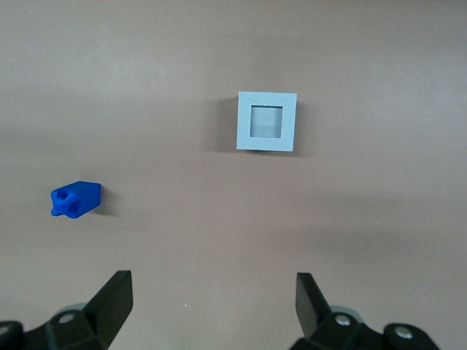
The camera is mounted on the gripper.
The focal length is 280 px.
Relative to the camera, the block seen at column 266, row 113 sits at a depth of 45 cm.
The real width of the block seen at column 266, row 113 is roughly 9 cm.
